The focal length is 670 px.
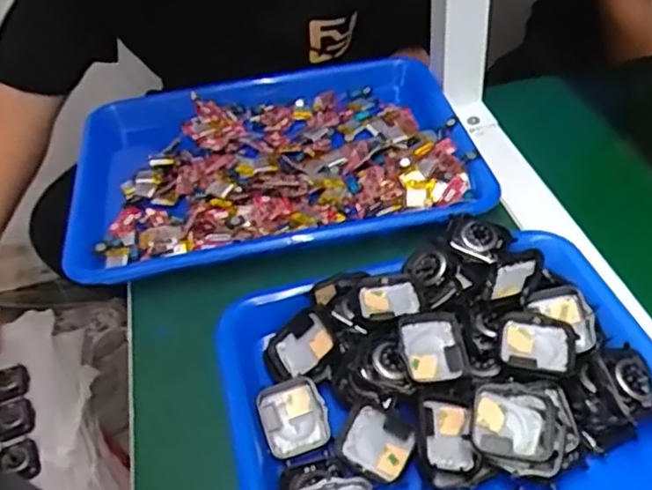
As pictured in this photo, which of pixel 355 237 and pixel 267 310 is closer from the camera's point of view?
pixel 267 310

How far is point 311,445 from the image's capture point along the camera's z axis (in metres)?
0.39

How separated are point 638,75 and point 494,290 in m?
0.74

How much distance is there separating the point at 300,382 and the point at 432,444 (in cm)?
8.7

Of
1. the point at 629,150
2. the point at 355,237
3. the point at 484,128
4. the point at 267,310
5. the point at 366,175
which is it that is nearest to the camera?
the point at 267,310

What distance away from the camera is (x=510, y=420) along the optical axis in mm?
364

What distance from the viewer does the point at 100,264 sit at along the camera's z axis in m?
0.49

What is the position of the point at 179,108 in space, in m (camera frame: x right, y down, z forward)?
(-0.143, -0.133, 0.655)

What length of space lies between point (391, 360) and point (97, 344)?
1154mm

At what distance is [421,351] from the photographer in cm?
39.4

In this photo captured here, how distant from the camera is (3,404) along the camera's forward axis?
2.247 ft

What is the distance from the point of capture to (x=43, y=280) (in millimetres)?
1413

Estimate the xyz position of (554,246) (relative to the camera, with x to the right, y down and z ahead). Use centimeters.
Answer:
(15.3, 0.1, 44.9)

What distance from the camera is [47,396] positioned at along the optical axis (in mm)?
688

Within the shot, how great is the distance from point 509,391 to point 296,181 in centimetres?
26.2

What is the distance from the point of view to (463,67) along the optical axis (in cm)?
60.6

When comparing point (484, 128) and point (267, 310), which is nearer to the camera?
point (267, 310)

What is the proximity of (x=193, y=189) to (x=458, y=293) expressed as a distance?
0.25m

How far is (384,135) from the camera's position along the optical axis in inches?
22.97

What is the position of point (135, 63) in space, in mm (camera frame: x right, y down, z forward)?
(-276, -263, 972)

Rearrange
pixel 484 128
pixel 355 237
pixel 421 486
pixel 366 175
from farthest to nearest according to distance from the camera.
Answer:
pixel 484 128
pixel 366 175
pixel 355 237
pixel 421 486

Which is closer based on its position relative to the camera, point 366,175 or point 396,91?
point 366,175

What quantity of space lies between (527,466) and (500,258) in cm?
14.3
